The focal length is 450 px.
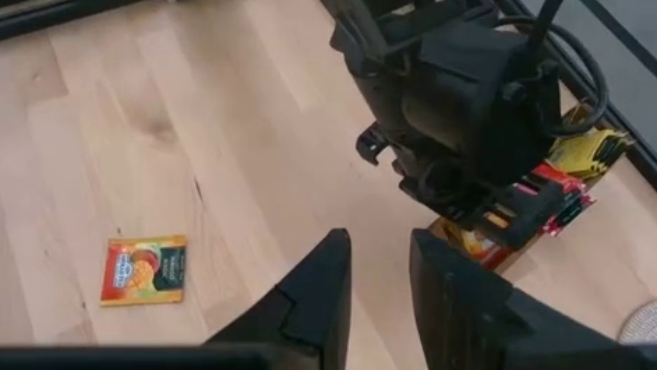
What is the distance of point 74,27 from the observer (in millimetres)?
575

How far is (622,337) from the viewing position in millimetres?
447

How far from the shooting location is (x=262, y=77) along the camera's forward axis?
1.838ft

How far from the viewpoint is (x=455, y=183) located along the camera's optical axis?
32.7 cm

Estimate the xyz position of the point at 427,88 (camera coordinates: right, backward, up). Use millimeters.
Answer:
(53, -237, 51)

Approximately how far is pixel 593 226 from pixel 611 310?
92 millimetres

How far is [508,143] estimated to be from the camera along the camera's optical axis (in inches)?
8.82

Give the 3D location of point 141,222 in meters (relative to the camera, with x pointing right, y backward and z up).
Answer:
(-0.192, -0.476, -0.039)

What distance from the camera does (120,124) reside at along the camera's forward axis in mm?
522

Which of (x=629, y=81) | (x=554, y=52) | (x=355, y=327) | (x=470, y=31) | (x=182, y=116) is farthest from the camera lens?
(x=629, y=81)

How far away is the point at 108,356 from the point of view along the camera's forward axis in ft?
0.117

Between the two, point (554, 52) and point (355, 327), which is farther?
point (554, 52)

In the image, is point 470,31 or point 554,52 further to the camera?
point 554,52

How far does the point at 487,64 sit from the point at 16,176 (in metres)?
0.496

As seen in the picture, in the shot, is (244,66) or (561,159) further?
(244,66)

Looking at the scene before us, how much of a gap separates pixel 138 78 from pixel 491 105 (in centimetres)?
46.5

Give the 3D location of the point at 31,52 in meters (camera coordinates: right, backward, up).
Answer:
(-0.359, -0.556, 0.161)

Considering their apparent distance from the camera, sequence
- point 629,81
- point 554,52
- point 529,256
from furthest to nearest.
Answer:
point 629,81, point 554,52, point 529,256

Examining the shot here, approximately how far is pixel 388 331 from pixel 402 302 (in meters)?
0.032

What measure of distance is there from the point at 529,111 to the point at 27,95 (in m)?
0.549

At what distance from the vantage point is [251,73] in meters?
0.561

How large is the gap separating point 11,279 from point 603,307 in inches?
23.37

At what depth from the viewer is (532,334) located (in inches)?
2.38
